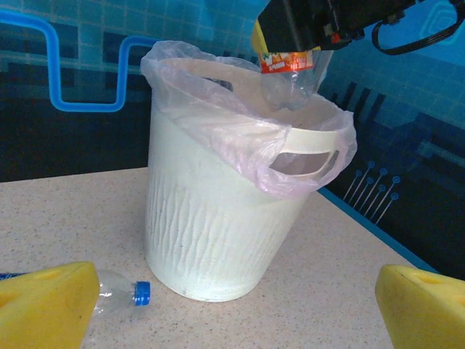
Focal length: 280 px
Determine the length of the round white bag-lined plastic bin located at (211, 225). Use a full sentence. -> The estimated length of the round white bag-lined plastic bin located at (211, 225) is 37.5 cm.
The round white bag-lined plastic bin located at (211, 225) width? Use a full sentence. -> The round white bag-lined plastic bin located at (211, 225) has a width of 24.3 cm.
Depth of the red label located at (288, 62) from the viewer? Use a full sentence. -> The camera sees the red label located at (288, 62) at a depth of 29.5 cm.
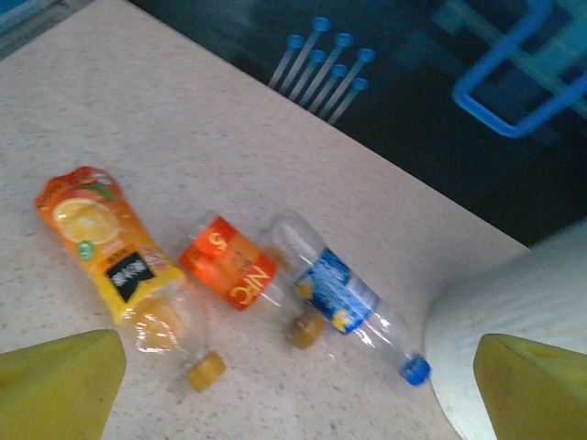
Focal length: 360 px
Determine the length of the yellow-orange label located at (101, 248). Use a full sentence. -> The estimated length of the yellow-orange label located at (101, 248) is 11.9 cm.
Depth of the red-orange label located at (228, 266) from the viewer? Use a full sentence. -> The camera sees the red-orange label located at (228, 266) at a depth of 31.3 cm.
